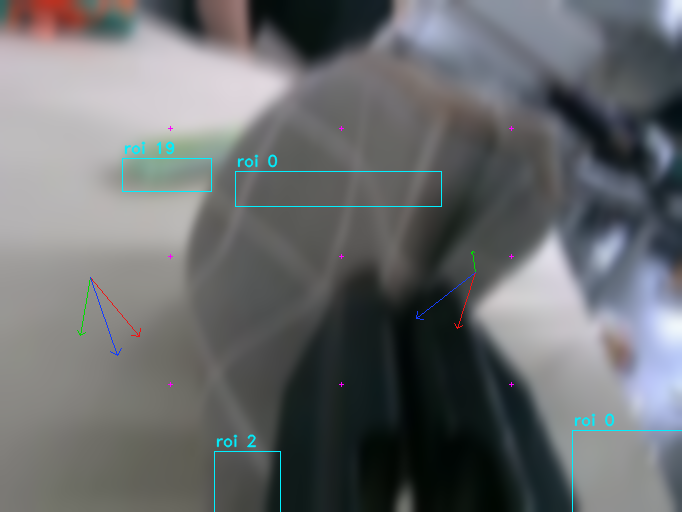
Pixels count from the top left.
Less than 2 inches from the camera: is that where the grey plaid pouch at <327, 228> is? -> no
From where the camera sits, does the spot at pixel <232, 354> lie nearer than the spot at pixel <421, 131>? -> no
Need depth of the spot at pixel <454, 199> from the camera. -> Roughly 2.7 inches from the viewpoint.
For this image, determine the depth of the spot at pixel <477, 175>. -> Close to 2.7 inches.
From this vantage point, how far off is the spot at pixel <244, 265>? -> Its depth is about 4.9 inches.
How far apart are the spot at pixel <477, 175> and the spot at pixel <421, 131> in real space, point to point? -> My estimate is 0.4 inches.
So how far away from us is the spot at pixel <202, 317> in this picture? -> That's 5.1 inches.
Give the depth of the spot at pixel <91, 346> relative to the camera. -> Roughly 5.8 inches from the viewpoint.
